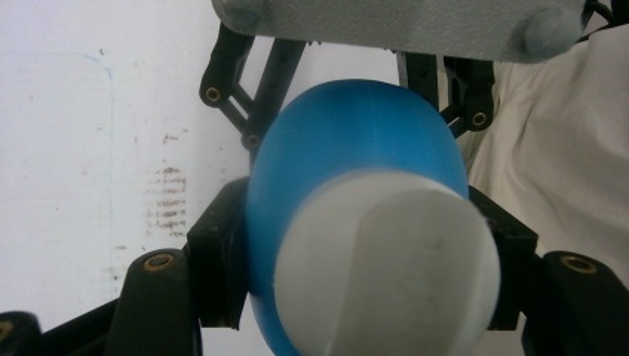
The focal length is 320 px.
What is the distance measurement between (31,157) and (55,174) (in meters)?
0.03

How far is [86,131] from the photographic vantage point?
0.33 m

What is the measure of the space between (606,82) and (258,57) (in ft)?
1.26

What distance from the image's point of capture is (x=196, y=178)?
337mm

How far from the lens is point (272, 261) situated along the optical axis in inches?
2.97

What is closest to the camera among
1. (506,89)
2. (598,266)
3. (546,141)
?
(598,266)

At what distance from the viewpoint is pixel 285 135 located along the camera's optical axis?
80 millimetres

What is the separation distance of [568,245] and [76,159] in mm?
561

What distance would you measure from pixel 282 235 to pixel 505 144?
45.0 centimetres

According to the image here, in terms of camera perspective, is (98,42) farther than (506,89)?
No

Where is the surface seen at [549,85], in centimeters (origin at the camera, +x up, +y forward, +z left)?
(12.2, 41.9, -30.9)

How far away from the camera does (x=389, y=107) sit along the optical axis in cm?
7.9

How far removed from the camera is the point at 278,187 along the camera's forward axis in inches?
2.96

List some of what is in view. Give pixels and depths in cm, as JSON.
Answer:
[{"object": "blue bottle", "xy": [344, 140], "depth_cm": 7.2}, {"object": "white cap", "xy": [386, 260], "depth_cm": 5.5}]

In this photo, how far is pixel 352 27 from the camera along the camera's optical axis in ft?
0.26

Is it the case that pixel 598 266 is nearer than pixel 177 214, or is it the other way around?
pixel 598 266

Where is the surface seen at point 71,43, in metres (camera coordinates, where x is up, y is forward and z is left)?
(0.140, 0.332, 0.252)

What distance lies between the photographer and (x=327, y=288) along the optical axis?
0.06 metres
